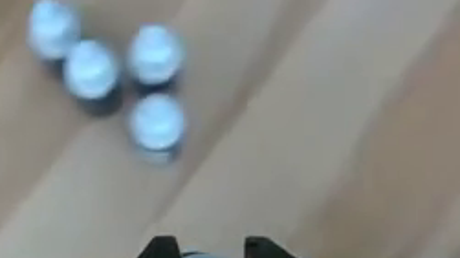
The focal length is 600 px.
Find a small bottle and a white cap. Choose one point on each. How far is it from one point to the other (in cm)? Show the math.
Small bottle: at (158, 116), depth ≈ 20.1 cm
White cap: at (158, 50), depth ≈ 19.9 cm
Offset across the image ≈ 2.2 cm
Depth offset = 20.1 − 19.9 = 0.2 cm
Straight-line distance = √(offset across the image² + depth offset²) = √(2.2² + 0.2²) = 2.2 cm
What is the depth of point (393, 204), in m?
0.231
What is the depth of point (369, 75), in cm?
24.2
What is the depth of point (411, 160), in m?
0.235
